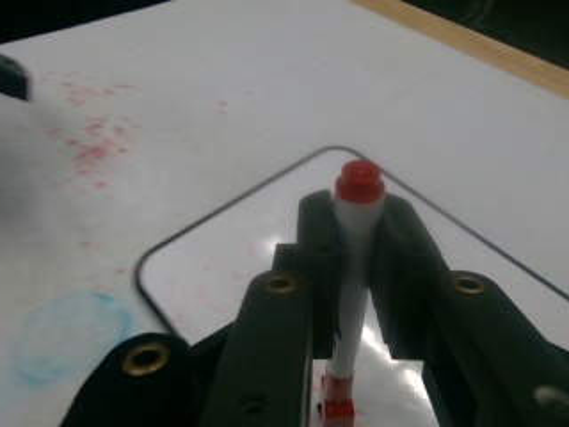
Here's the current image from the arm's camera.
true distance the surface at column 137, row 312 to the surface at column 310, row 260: 14.4 cm
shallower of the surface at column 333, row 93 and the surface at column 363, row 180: the surface at column 363, row 180
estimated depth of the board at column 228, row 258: 20.9 cm
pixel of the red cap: column 360, row 184
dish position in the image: dish not visible
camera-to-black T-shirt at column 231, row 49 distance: not in view
